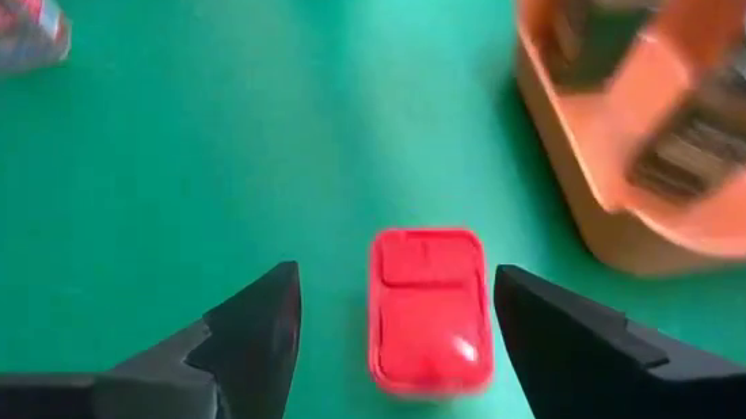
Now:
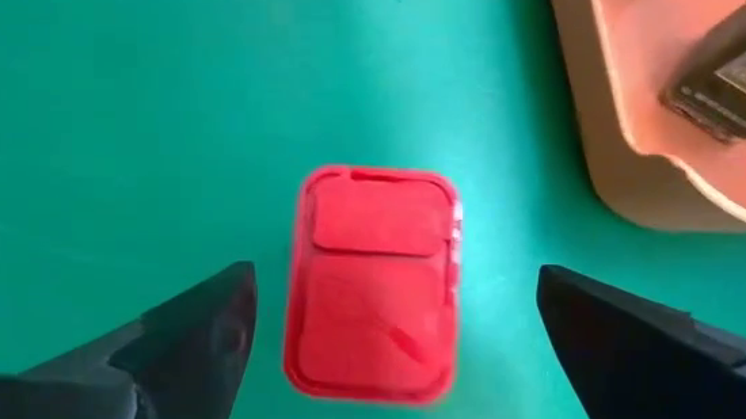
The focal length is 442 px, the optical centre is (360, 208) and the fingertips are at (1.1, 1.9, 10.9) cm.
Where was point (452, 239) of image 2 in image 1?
[484, 269]
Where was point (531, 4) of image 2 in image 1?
[518, 126]
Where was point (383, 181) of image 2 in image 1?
[428, 236]
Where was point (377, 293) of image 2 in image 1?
[431, 311]
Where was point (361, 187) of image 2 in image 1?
[413, 241]
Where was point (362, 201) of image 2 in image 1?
[415, 250]
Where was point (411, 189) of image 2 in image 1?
[448, 240]
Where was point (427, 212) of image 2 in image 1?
[464, 251]
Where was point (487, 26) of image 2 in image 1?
[487, 141]
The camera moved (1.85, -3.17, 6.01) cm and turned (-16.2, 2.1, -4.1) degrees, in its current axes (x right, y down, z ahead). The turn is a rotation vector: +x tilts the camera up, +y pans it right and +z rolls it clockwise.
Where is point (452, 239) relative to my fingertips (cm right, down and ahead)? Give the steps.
Same point in image 1: (484, 269)
Lens distortion: small
With the camera's turn undone = (484, 269) rotated by (16.2, -2.1, 4.1) degrees = (466, 151)
Parallax in y = 151 − 239 = -88 px
Pixels from centre = 151 − 208 = -57 px
Depth = (focal length × move down − pixels from centre × move ahead) ÷ parallax = (442 × (-3.17) − (-57) × 6.01) ÷ (-88) = (-1401.14 − (-342.57)) ÷ (-88) = -1058.57 ÷ (-88) = 12.0 cm
Right of the camera = (x − centre x) × depth ÷ focal length = (452 − 360) × 12.0 ÷ 442 = 2.5 cm
Down from the camera = (y − centre y) × depth ÷ focal length = (239 − 208) × 12.0 ÷ 442 = 0.8 cm
From the fingertips = (right, down, depth) − fingertips = (2.5, 0.8, 12.0) − (1.1, 1.9, 10.9) = (1.4, -1.1, 1.1) cm
Would the fingertips close on that exact spot? maybe
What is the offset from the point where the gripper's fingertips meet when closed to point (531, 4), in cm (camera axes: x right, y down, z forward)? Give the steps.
Same point in image 1: (518, 126)
Lens distortion: small
With the camera's turn undone = (518, 126) rotated by (16.2, -2.1, 4.1) degrees = (525, 0)
Parallax in x = 525 − 531 = -6 px, too small to triangulate
Estimated depth ≈ 22.5 cm
Right of the camera = (x − centre x) × depth ÷ focal length = (531 − 360) × 22.5 ÷ 442 = 8.7 cm
Down from the camera = (y − centre y) × depth ÷ focal length = (4 − 208) × 22.5 ÷ 442 = -10.4 cm
From the fingertips = (right, down, depth) − fingertips = (8.7, -10.4, 22.5) − (1.1, 1.9, 10.9) = (7.6, -12.3, 11.6) cm
Would the fingertips close on that exact spot? no
